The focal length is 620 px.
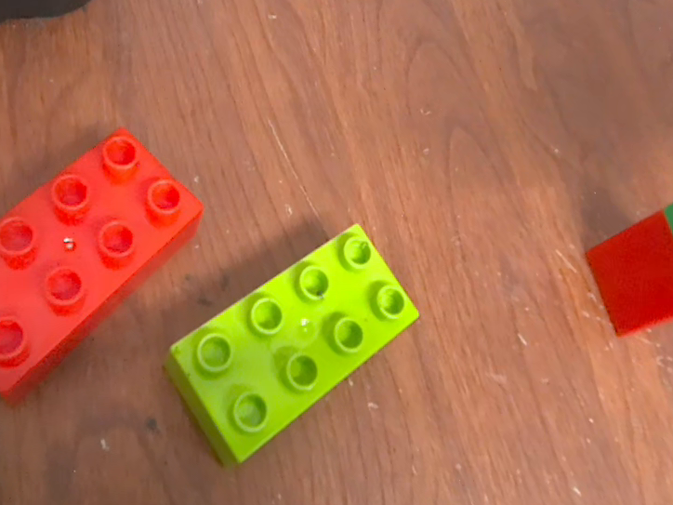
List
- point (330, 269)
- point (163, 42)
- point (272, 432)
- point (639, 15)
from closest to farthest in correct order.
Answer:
point (272, 432), point (330, 269), point (163, 42), point (639, 15)

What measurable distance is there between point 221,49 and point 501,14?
12.6cm

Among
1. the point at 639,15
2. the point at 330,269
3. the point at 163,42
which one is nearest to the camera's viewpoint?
the point at 330,269

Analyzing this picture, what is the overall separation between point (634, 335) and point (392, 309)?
0.344 feet

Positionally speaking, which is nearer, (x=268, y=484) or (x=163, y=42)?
(x=268, y=484)

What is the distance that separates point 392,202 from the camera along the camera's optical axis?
0.214 meters

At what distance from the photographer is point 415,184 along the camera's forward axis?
22.0 cm

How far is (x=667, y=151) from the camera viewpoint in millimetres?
266

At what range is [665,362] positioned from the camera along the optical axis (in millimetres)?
228

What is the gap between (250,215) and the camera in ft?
0.647

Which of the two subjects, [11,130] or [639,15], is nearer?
[11,130]

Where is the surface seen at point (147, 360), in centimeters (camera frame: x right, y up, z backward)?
(-5.1, -2.7, -17.5)

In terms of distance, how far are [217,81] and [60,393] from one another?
0.102 metres

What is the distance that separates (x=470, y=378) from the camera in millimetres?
202

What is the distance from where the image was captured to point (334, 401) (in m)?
0.187

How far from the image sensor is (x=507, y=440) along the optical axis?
199mm

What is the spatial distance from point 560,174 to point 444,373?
9.5 cm

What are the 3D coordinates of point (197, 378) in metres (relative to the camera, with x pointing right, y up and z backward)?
(-0.034, -0.028, -0.158)

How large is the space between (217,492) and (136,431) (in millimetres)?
26

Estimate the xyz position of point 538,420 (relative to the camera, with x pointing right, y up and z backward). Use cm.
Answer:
(6.6, -5.0, -20.5)

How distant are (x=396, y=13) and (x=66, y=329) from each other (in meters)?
0.166

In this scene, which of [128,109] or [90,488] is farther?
[128,109]

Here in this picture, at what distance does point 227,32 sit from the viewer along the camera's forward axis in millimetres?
216
